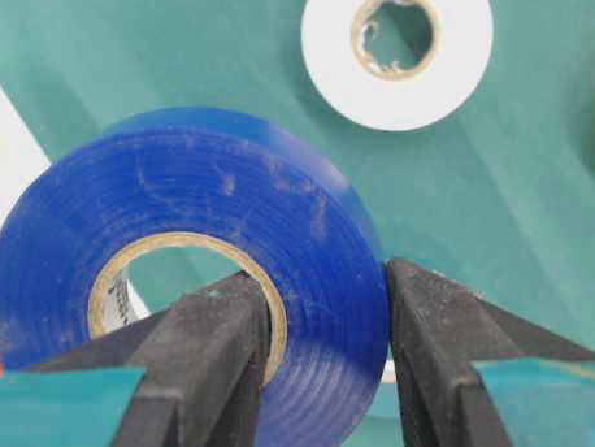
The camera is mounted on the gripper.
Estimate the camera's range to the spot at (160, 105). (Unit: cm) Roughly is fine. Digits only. 38
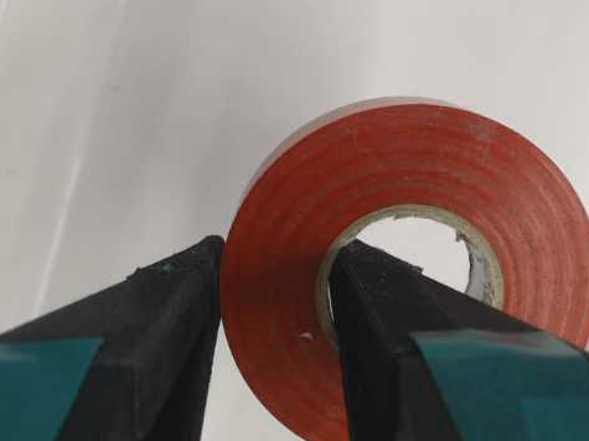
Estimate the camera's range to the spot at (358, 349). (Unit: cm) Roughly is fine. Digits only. 11
